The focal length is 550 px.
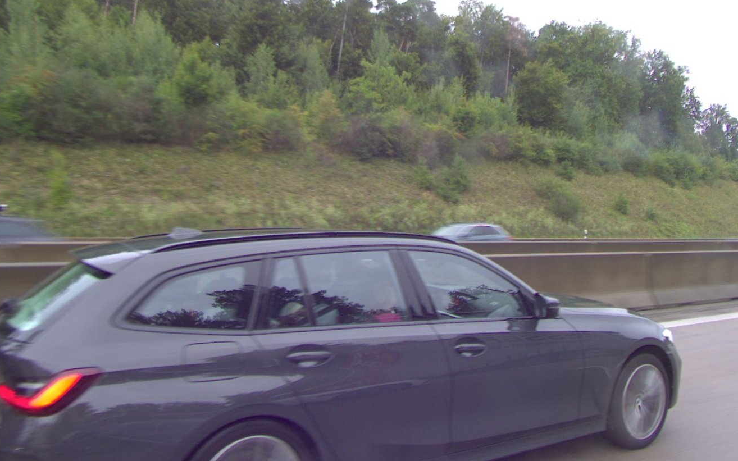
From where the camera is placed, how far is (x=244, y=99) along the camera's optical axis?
36.0 metres

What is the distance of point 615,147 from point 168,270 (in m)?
72.9

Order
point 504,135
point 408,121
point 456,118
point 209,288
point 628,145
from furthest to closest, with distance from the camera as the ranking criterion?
point 628,145 > point 504,135 > point 456,118 > point 408,121 > point 209,288

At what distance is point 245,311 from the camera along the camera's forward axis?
2.53 m

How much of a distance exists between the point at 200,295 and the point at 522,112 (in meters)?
82.5

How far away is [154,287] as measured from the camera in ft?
11.7

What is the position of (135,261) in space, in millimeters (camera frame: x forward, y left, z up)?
(2340, 1002, -127)

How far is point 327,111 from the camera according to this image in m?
41.1

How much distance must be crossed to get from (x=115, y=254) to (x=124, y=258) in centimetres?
4

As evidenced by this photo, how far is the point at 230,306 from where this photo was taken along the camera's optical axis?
2528 millimetres

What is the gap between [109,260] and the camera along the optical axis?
2.34 metres

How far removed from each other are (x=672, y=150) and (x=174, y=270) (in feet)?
275

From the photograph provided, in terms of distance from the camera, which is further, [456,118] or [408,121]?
[456,118]

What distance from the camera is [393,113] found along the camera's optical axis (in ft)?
140

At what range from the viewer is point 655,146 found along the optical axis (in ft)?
247

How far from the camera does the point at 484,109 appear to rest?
69156 mm

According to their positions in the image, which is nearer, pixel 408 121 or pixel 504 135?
pixel 408 121

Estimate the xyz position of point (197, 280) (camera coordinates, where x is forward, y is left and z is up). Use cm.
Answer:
(237, 74, -21)

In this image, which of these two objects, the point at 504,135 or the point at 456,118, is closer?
the point at 456,118

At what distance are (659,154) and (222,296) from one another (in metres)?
79.9

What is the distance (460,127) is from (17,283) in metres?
49.2

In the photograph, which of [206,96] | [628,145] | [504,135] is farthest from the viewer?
[628,145]

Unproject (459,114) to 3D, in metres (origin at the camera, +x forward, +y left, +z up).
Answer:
(50.00, -8.15, 10.02)
